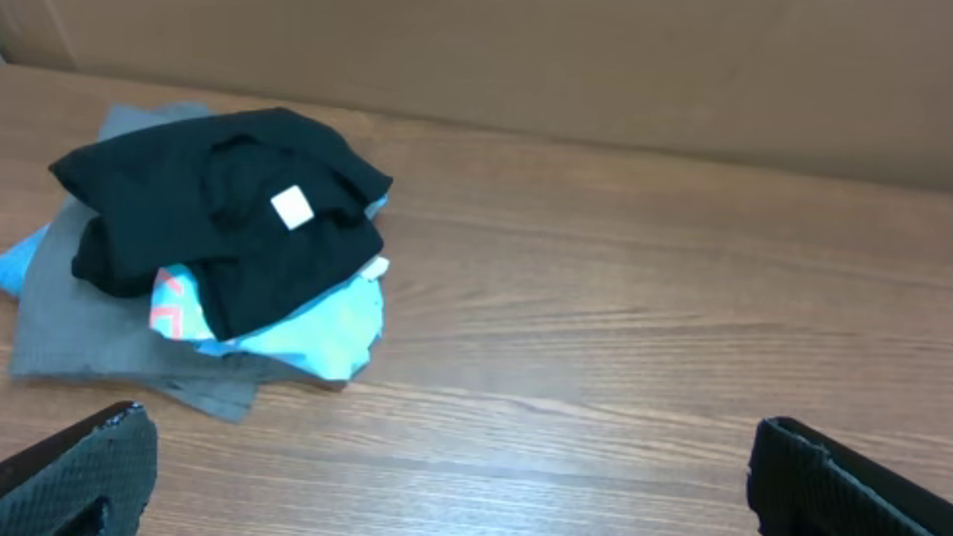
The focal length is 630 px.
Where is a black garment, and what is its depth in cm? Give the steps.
Position in the image: (177, 182)
Endpoints: (77, 256), (384, 192)
Apparent size = sqrt((384 - 77)^2 + (256 - 192)^2) = 314 px
Real size ≈ 27.6 cm
Depth = focal length * real size / apparent size = 630 * 27.6 / 314 = 55.4 cm
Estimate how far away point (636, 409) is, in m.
0.649
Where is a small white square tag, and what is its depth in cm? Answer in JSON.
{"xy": [289, 204], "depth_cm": 57.3}
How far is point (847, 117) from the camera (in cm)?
80.9
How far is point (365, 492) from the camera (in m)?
0.563
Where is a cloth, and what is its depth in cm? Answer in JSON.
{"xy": [88, 341], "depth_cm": 54.5}
